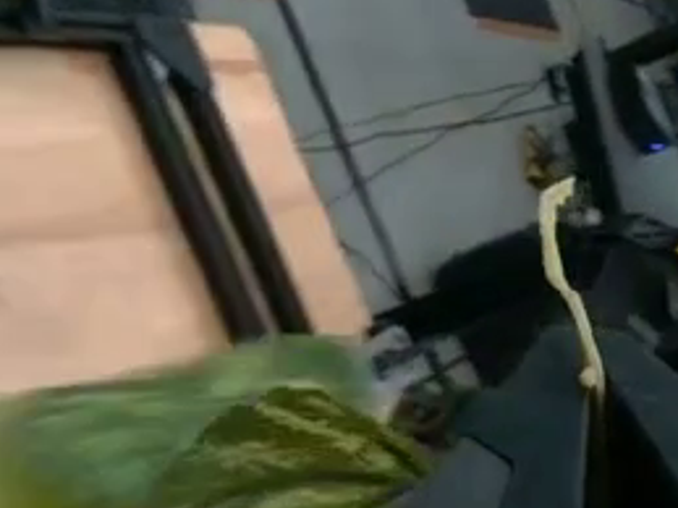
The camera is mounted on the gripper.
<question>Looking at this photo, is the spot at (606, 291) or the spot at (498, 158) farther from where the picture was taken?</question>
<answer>The spot at (498, 158)</answer>
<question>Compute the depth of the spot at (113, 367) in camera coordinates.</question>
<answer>About 0.556m</answer>
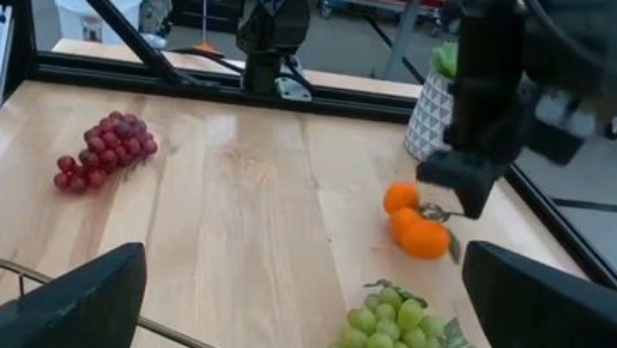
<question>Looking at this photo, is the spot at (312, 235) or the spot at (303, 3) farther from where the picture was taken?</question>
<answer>The spot at (303, 3)</answer>
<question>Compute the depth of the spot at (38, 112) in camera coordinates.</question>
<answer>About 0.579m</answer>
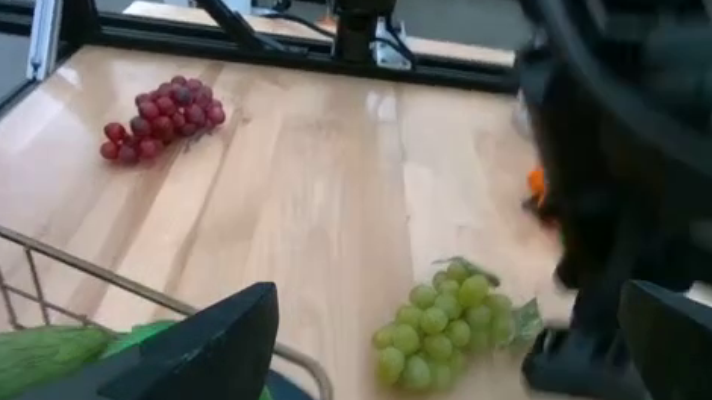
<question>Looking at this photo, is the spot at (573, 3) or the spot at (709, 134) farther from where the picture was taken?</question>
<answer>The spot at (573, 3)</answer>
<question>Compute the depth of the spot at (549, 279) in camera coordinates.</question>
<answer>About 0.429m</answer>
